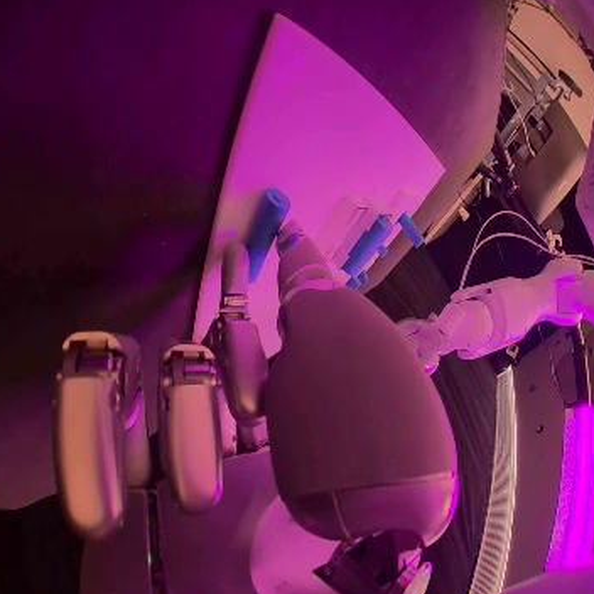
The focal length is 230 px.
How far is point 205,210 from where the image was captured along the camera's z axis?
99mm

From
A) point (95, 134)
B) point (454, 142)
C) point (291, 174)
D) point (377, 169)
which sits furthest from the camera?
point (454, 142)

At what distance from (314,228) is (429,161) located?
186 millimetres

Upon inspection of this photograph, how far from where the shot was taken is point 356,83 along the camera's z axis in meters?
0.10

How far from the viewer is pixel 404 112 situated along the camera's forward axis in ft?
0.45

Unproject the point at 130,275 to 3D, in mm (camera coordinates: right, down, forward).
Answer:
(-79, -10, 90)

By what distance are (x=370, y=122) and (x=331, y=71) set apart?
5.2 centimetres

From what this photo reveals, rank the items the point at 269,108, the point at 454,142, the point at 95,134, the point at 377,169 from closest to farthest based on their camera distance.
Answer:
the point at 95,134
the point at 269,108
the point at 377,169
the point at 454,142

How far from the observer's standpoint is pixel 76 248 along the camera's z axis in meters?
0.06

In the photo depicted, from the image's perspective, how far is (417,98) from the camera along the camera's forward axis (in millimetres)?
137

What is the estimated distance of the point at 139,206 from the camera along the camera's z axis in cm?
7.2

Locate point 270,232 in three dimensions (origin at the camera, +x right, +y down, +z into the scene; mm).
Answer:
(-13, -28, 117)

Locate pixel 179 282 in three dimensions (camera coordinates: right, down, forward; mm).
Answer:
(-67, -7, 119)

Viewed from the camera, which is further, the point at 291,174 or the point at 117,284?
the point at 291,174

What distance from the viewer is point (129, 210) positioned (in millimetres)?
70

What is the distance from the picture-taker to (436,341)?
0.39 m

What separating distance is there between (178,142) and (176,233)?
0.125ft

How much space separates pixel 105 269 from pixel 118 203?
28 mm

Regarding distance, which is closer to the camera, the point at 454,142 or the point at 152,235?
the point at 152,235

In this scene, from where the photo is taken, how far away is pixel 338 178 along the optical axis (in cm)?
14.7

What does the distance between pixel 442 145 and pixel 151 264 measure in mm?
333

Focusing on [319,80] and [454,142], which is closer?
[319,80]

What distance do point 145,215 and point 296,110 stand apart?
0.07 m
